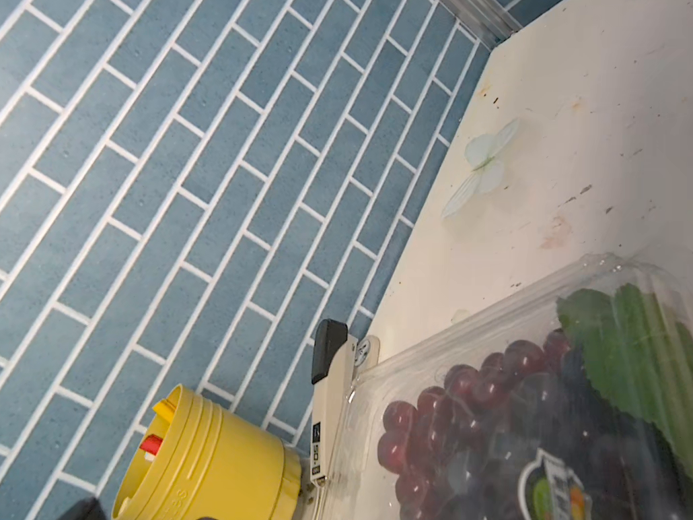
I need to line up with the stapler at [330, 393]. How far sideways? Right 0.2 cm
Looking at this frame, should the TCP go left to align with the yellow pen cup at [213, 483]? Yep
Would moving the gripper 10 cm in its pointing direction leave it still before the yellow pen cup at [213, 483]? Yep
Question for the scene: gripper goes 20 cm ahead in its facing direction — is the stapler at [330, 393] still beyond it? Yep
